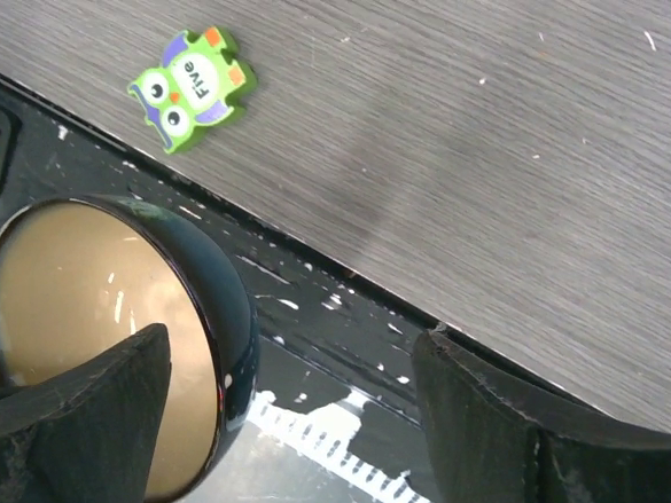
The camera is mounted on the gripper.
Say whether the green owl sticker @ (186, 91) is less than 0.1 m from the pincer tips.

No.

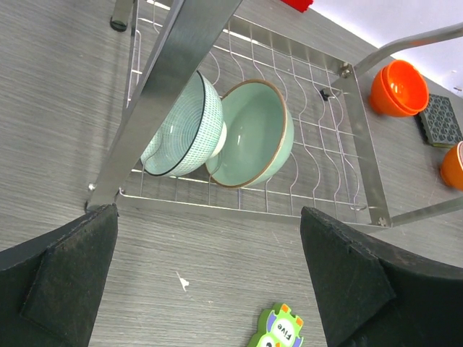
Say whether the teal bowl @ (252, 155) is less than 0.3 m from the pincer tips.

Yes.

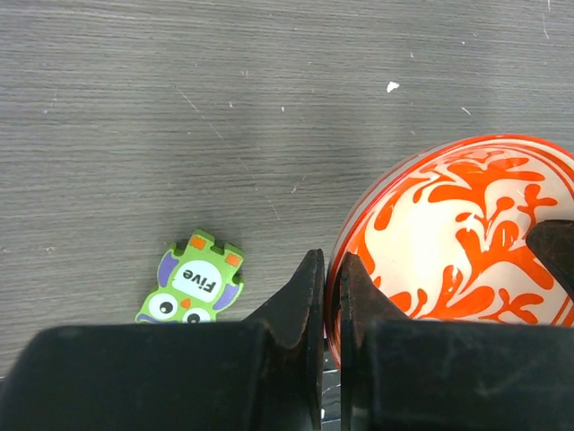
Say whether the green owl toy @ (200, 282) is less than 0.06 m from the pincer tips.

No.

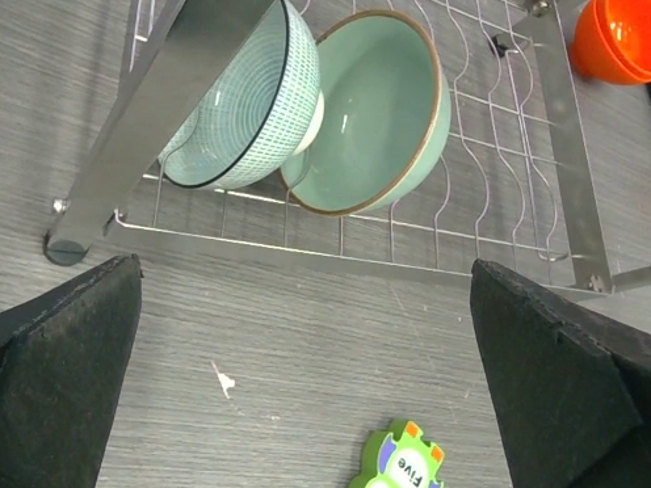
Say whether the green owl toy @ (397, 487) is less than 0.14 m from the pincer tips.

No.

